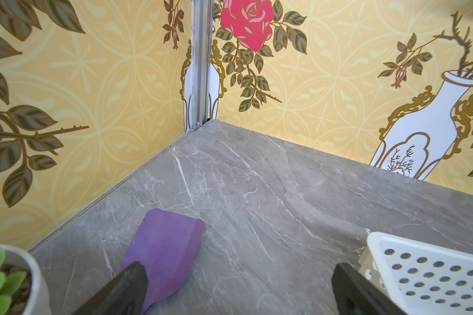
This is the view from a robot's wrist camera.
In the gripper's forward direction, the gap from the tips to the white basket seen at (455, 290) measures 5.8 cm.
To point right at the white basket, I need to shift 21.9 cm right and 10.8 cm down.
